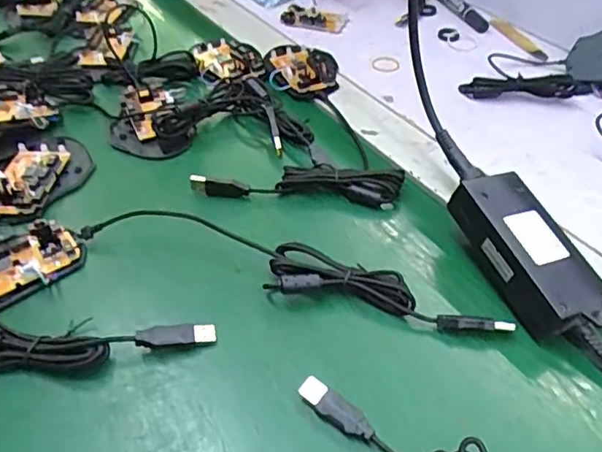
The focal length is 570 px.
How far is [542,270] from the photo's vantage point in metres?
0.355

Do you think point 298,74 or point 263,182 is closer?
point 263,182

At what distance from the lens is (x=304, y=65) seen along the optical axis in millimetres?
595

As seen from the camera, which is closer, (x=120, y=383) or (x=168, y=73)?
(x=120, y=383)

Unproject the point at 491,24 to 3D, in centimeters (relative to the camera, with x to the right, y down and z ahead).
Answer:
(22.5, -23.8, 65.8)

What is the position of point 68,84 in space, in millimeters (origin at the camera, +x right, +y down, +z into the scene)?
(-251, -153, 624)

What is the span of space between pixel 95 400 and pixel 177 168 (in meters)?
0.235

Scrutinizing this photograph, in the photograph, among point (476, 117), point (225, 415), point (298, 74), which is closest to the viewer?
point (225, 415)

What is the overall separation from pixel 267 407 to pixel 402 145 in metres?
0.278

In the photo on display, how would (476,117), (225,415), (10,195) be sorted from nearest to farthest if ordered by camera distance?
(225,415) < (10,195) < (476,117)

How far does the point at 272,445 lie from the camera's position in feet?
1.035

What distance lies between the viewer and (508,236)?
36.7cm

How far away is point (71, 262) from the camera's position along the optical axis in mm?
424

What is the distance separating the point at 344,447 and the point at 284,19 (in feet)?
1.807

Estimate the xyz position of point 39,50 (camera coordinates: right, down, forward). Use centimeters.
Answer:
(-31.2, -21.0, 69.3)

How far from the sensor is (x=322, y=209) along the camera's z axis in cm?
46.6

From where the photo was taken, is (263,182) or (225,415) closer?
(225,415)

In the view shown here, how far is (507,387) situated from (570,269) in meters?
0.087

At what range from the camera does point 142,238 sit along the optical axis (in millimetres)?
438

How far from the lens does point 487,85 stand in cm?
55.9

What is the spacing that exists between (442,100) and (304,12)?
0.812 ft

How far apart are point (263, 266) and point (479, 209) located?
155 millimetres

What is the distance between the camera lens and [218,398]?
1.108ft
